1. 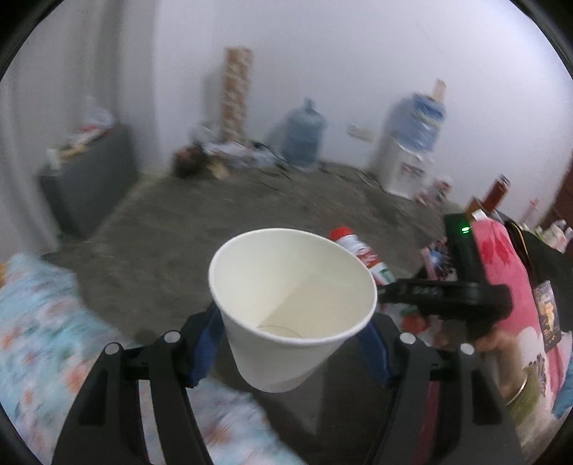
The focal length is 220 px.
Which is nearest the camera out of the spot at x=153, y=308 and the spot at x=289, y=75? the spot at x=153, y=308
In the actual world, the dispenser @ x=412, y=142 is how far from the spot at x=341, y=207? 72.3 centimetres
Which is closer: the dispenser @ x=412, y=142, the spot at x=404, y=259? the spot at x=404, y=259
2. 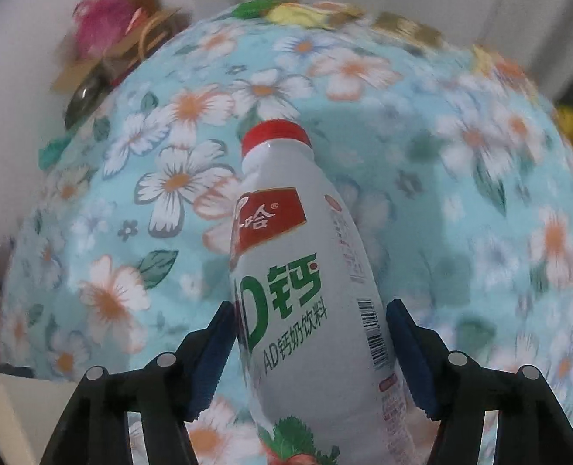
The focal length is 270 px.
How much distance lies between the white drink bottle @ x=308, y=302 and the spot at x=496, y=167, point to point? 11.7 centimetres
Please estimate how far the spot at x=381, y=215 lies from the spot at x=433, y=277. 3.5 centimetres
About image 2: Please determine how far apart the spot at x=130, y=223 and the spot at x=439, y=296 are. 18.6 centimetres
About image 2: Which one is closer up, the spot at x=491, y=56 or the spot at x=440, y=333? the spot at x=440, y=333
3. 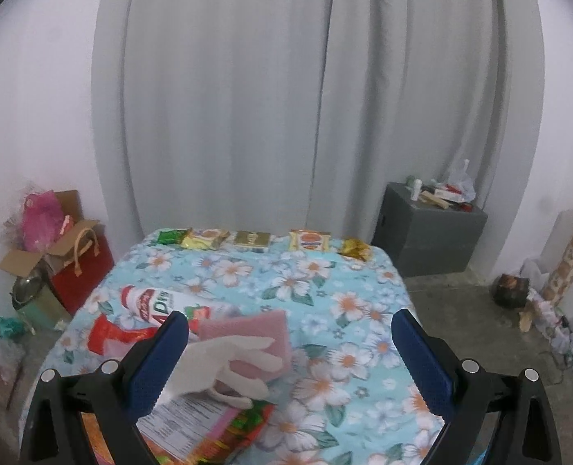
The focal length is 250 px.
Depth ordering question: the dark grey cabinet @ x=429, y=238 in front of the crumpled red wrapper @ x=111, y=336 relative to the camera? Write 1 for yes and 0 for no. 0
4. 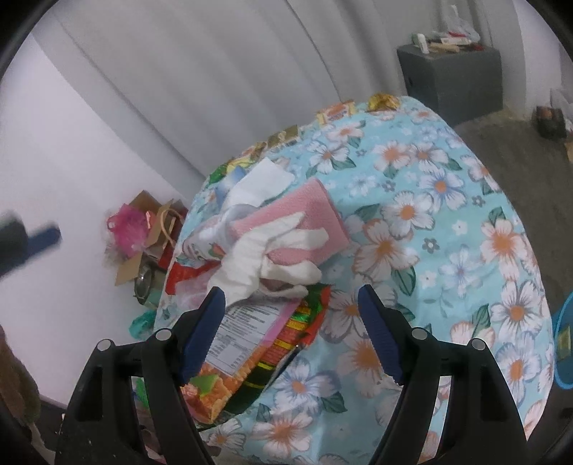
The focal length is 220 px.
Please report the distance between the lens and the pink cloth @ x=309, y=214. 21.4 centimetres
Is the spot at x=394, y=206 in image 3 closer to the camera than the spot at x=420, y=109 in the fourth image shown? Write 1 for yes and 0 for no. 0
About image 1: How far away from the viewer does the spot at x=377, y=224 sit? 112.6 centimetres
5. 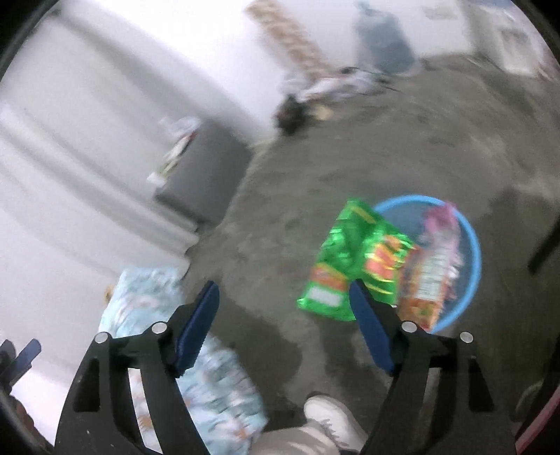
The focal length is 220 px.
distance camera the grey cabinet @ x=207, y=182 107.8 centimetres
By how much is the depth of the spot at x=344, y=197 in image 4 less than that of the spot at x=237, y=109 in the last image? 90.4 centimetres
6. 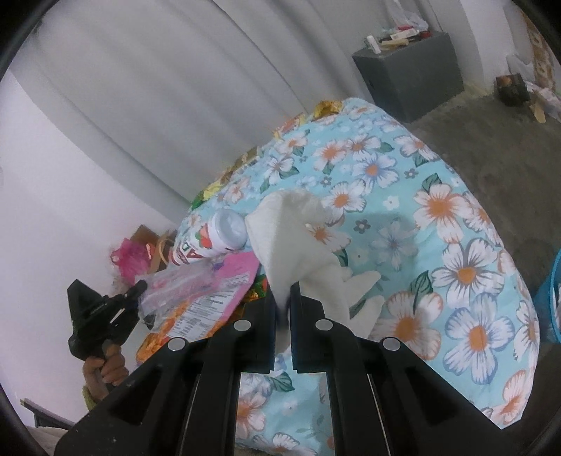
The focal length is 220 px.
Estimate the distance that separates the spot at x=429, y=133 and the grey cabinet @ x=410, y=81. 26.6 centimetres
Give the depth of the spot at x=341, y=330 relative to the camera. 7.4 centimetres
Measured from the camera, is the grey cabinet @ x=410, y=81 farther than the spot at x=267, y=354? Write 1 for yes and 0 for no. 1
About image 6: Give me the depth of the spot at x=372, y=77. 83.2 centimetres
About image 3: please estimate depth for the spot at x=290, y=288 40.9 centimetres
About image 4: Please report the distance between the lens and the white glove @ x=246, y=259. 20.4 centimetres
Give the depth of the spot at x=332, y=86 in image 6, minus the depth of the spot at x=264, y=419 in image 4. 68.9 centimetres
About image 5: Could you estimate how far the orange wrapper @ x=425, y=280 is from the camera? 29.3 centimetres
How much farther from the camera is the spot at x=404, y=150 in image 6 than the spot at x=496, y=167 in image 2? 8.8 centimetres
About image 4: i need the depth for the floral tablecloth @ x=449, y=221 19.0 centimetres
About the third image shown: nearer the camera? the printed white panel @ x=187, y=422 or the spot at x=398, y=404 the printed white panel @ x=187, y=422
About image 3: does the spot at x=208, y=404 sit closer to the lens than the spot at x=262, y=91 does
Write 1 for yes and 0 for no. 1
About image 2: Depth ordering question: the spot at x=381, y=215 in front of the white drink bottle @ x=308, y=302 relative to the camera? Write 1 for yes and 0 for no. 0
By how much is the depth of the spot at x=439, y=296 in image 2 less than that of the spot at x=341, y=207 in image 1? 107.6 centimetres
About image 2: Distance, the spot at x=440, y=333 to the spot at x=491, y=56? 21.6 centimetres
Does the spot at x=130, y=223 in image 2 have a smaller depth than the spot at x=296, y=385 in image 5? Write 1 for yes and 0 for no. 1
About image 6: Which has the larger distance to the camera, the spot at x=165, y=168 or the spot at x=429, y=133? the spot at x=165, y=168
